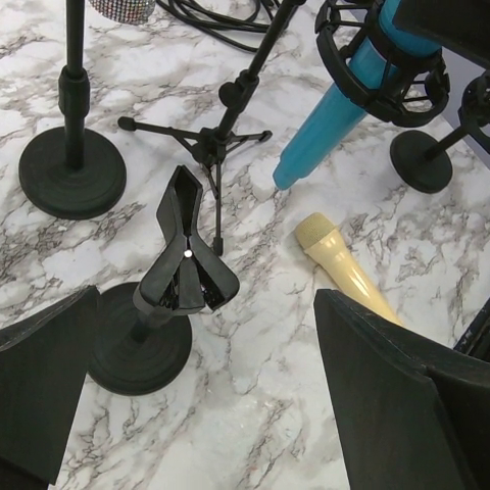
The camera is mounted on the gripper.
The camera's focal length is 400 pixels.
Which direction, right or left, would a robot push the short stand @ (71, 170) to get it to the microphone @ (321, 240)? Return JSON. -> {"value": "right"}
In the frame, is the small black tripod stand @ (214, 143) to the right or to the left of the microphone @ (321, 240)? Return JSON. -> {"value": "left"}
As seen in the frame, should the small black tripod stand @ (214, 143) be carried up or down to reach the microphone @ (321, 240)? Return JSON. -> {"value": "down"}
